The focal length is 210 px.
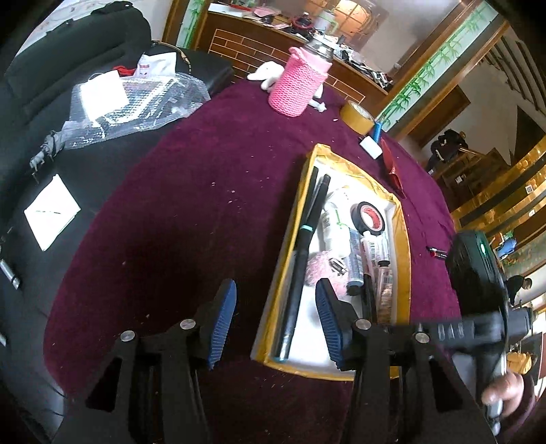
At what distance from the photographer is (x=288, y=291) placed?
7.68 inches

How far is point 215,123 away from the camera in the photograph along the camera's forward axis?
284 mm

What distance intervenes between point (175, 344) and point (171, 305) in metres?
0.111

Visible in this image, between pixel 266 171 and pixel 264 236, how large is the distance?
0.098 m

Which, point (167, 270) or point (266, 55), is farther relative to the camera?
point (266, 55)

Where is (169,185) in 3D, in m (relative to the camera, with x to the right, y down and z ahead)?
(-0.115, -0.050, 0.208)

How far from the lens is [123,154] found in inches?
20.75

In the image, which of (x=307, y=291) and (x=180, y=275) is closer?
(x=180, y=275)

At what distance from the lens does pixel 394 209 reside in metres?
0.323

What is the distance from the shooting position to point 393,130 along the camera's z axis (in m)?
1.192

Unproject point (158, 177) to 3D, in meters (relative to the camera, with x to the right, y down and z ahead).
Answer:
(-0.130, -0.060, 0.206)

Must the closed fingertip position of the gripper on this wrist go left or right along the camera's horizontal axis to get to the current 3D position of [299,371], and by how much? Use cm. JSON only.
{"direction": "right", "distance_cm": 2.0}

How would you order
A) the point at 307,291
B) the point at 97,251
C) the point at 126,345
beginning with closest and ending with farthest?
the point at 126,345
the point at 97,251
the point at 307,291

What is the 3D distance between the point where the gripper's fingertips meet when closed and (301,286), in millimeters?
75

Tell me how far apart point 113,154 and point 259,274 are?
667 millimetres

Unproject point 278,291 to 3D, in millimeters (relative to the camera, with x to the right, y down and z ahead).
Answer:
(4, 49, 166)

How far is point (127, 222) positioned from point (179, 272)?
0.074m

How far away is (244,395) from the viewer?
0.147m

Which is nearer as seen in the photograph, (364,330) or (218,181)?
(364,330)

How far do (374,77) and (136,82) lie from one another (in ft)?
3.980

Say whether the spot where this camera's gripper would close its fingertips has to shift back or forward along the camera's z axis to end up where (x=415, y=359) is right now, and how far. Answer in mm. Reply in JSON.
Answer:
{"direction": "back", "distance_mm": 77}

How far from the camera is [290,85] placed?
12.42 inches

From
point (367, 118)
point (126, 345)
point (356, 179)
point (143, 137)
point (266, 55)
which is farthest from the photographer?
point (266, 55)

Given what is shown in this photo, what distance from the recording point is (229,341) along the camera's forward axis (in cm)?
16.8

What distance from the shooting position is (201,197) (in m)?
0.220

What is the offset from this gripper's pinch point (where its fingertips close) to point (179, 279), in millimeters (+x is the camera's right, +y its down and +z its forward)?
(-85, 9, 44)

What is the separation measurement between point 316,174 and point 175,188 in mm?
195
